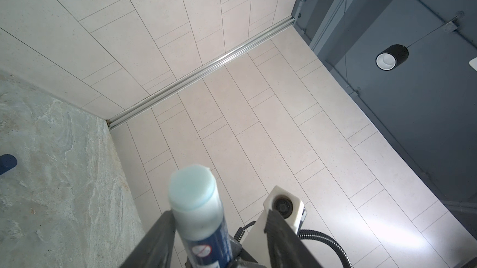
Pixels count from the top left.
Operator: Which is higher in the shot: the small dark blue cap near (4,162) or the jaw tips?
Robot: In the shot, the small dark blue cap near (4,162) appears higher than the jaw tips.
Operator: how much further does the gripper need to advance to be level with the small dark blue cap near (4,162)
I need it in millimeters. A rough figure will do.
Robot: Close to 183 mm.
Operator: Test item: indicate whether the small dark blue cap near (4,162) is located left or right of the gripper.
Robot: Left, judging by the image.
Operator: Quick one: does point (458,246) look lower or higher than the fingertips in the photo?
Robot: Point (458,246) is lower in the photo.
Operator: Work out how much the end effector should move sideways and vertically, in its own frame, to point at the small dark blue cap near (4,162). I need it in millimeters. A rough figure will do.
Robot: Move the gripper 359 mm to the left and 115 mm down.
